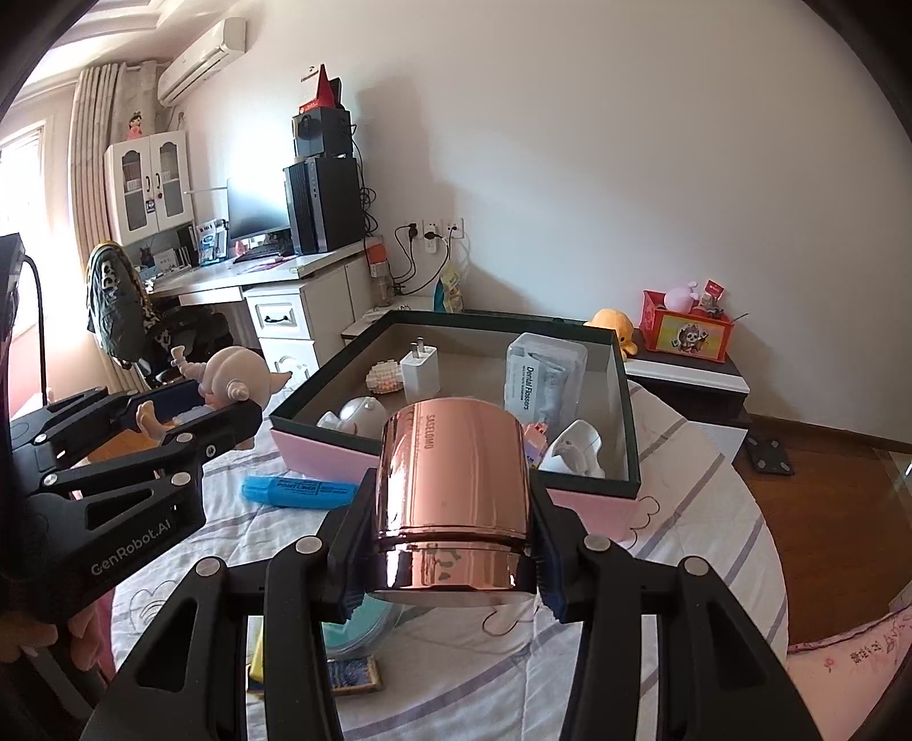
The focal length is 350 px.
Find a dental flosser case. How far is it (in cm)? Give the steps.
Pixel: (541, 375)
Edges: (505, 381), (580, 394)
Span in the image = √((580 - 505)² + (394 - 381)²) = 76 px
Physical span ≈ 5.9 cm
Distance = focal length · physical span / span in the image = 350 · 5.9 / 76 = 27.2 cm
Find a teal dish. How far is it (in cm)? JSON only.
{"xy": [358, 627], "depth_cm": 14.7}
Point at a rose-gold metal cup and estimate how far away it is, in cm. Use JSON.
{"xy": [452, 473], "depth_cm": 8.8}
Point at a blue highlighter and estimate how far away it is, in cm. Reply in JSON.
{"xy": [296, 489], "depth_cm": 25.1}
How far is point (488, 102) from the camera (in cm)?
98.2
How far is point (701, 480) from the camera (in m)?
0.236
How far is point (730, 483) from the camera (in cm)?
22.7
